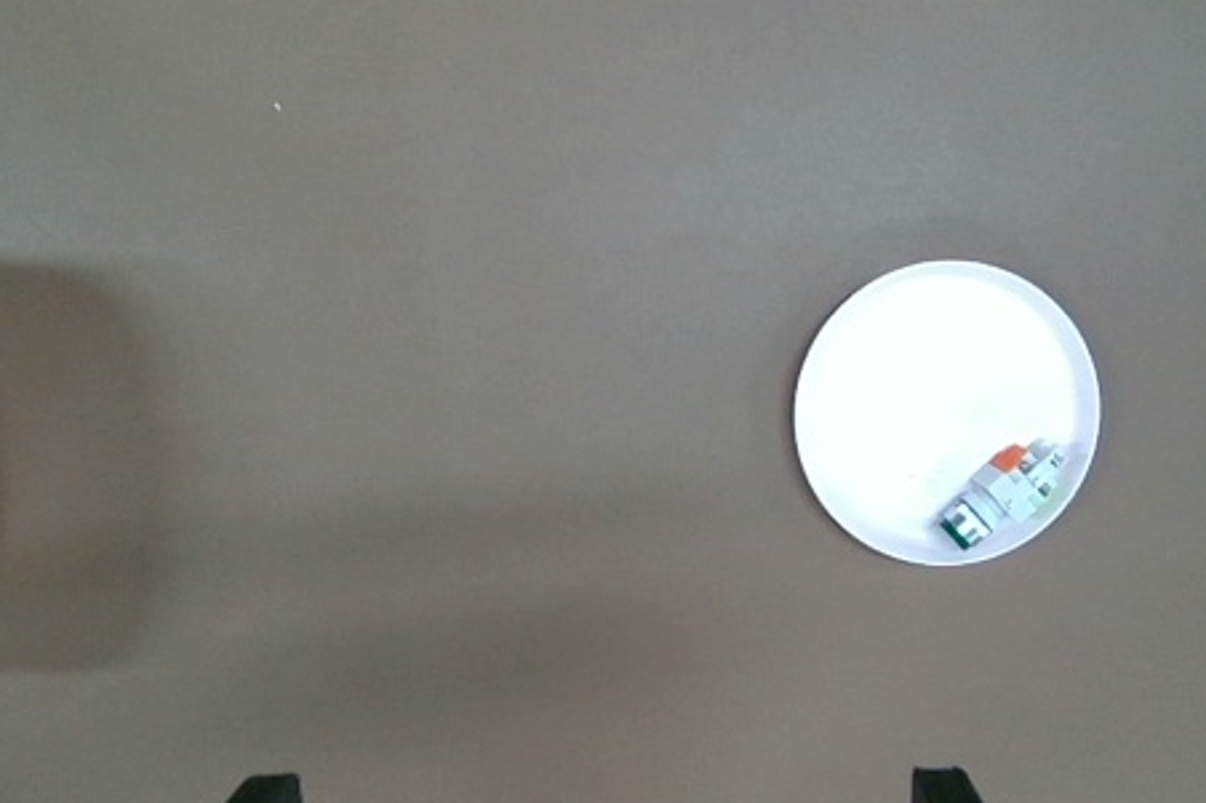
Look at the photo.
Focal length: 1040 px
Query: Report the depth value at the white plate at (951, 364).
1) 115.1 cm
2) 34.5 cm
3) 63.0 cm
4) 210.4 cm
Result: 3) 63.0 cm
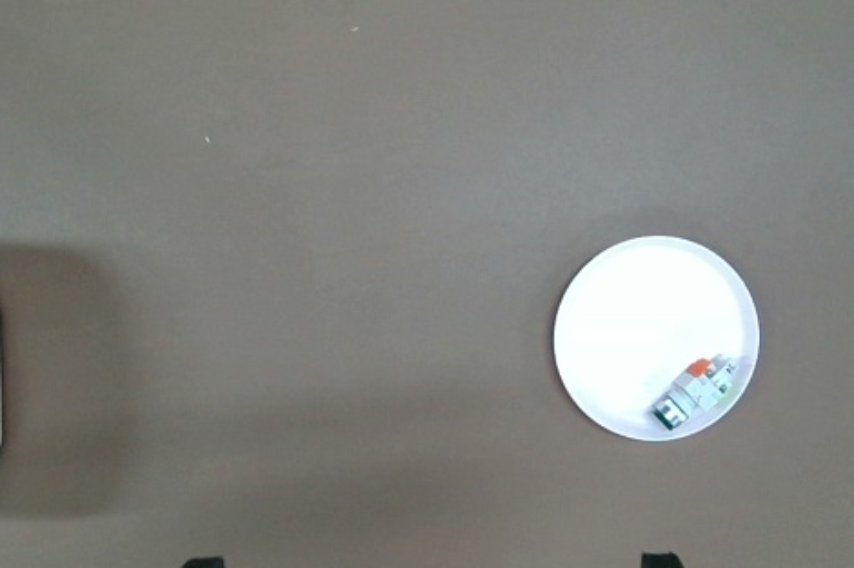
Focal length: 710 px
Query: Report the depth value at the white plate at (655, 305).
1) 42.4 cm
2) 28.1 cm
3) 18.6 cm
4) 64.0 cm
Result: 4) 64.0 cm
